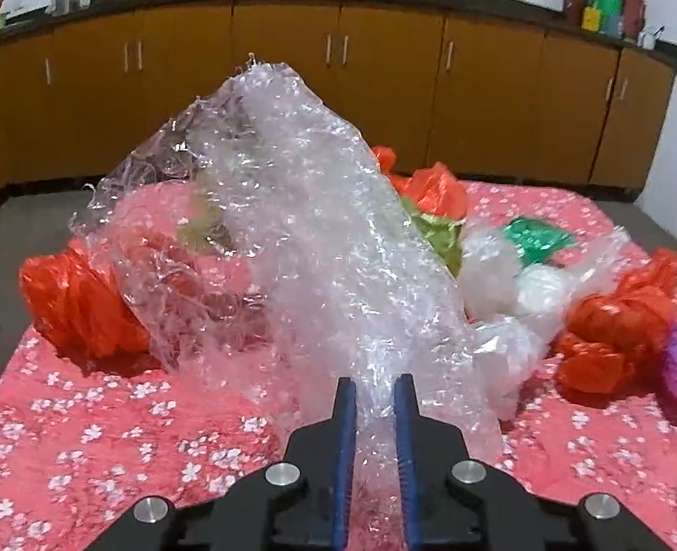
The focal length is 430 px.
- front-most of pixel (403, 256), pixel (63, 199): pixel (403, 256)
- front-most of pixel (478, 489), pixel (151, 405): pixel (478, 489)
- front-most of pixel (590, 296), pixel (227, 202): pixel (227, 202)
